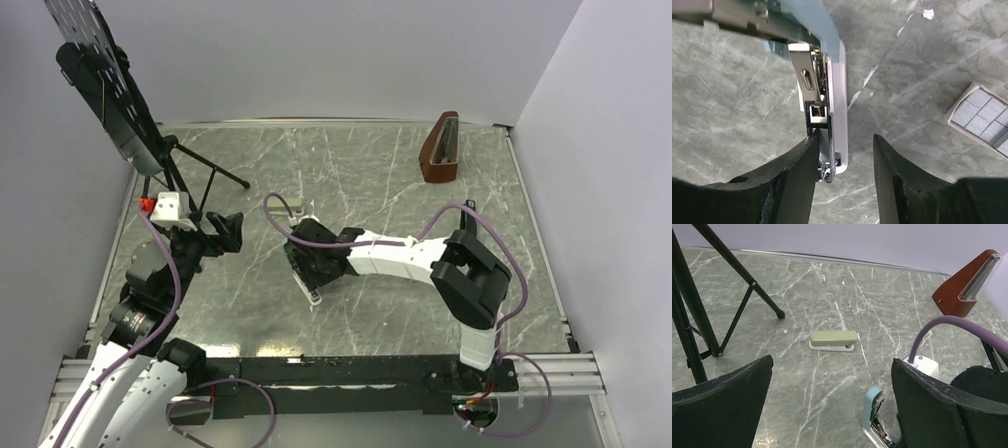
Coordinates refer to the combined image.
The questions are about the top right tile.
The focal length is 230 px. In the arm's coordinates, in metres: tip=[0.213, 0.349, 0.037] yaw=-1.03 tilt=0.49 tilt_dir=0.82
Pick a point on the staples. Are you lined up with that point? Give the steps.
Staples: pixel (992, 122)
Spot straight below the gripper: (849, 128)
Offset right in the picture ≈ 0.097 m
Offset up in the picture ≈ 0.010 m
Picture right, in the arm's axes = (cos(yaw), sin(yaw)) = (cos(-1.03), sin(-1.03)) = (0.515, -0.857)
Picture up, in the arm's axes = (-sin(yaw), cos(yaw)) = (0.857, 0.515)
Move = offset right × picture right + offset up × picture up = 0.097 × (0.515, -0.857) + 0.010 × (0.857, 0.515) = (0.059, -0.078) m
Target = tip + move = (0.213, 0.349) + (0.059, -0.078) = (0.272, 0.271) m
Length of the move = √(0.059² + (-0.078)²) = 0.098 m
Lined up (within 0.02 m)? 0.098 ≥ 0.02, so no
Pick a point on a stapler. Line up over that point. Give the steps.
Stapler: pixel (835, 106)
Spot straight below the gripper: (849, 128)
Offset right in the picture ≈ -0.008 m
Offset up in the picture ≈ 0.020 m
Picture right, in the arm's axes = (cos(yaw), sin(yaw)) = (cos(-1.03), sin(-1.03)) = (0.515, -0.857)
Picture up, in the arm's axes = (-sin(yaw), cos(yaw)) = (0.857, 0.515)
Move = offset right × picture right + offset up × picture up = -0.008 × (0.515, -0.857) + 0.020 × (0.857, 0.515) = (0.013, 0.017) m
Target = tip + move = (0.213, 0.349) + (0.013, 0.017) = (0.226, 0.366) m
Length of the move = √(0.013² + 0.017²) = 0.021 m
Lined up to begin with (within 0.02 m)? 0.021 ≥ 0.02, so no
